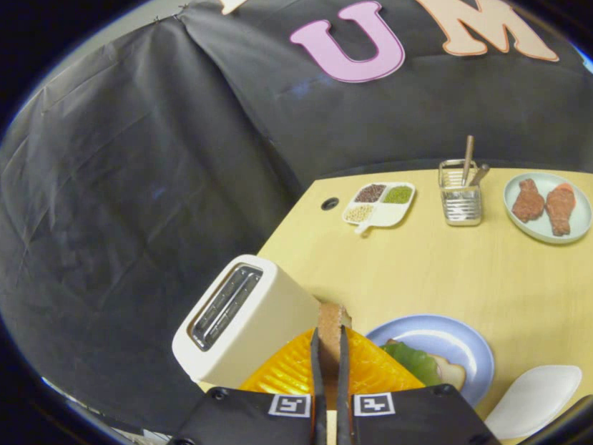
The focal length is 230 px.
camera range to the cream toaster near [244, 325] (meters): 0.238
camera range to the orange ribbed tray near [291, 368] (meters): 0.087
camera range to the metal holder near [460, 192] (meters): 0.321
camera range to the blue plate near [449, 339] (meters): 0.219
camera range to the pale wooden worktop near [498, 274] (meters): 0.250
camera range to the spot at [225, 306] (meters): 0.278
